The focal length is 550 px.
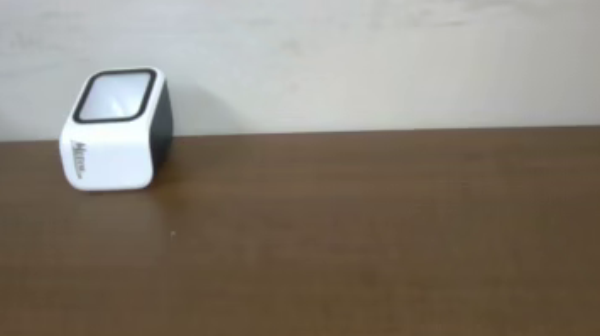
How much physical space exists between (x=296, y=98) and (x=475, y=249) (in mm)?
289

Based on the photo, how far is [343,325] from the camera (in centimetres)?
34.8

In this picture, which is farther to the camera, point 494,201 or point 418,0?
point 418,0

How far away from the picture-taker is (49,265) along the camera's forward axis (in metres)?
0.435

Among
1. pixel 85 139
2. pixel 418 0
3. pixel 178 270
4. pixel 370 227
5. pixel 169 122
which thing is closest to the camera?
pixel 178 270

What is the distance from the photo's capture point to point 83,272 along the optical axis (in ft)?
1.391

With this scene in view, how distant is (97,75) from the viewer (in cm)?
58.9

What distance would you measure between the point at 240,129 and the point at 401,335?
1.212ft

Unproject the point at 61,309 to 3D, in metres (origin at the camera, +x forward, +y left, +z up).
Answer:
(0.385, 0.170, -0.101)

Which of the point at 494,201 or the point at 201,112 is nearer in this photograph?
the point at 494,201

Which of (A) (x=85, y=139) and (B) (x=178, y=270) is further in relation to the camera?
(A) (x=85, y=139)

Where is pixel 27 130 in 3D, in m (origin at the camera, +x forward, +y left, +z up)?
(0.680, 0.337, 0.046)

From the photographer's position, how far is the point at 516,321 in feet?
1.109

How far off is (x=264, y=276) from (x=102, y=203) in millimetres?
207

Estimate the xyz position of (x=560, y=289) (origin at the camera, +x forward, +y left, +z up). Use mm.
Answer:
(363, -175, -82)

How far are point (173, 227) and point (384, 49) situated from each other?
29.1 centimetres

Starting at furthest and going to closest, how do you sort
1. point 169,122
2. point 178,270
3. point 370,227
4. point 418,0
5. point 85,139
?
1. point 169,122
2. point 418,0
3. point 85,139
4. point 370,227
5. point 178,270

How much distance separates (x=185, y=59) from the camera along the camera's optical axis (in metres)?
0.619

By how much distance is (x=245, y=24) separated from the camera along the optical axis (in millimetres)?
594

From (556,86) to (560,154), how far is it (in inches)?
3.51

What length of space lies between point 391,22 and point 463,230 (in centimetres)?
24.9

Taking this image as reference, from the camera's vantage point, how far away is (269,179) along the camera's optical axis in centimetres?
53.8

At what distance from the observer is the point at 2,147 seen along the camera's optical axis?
671mm
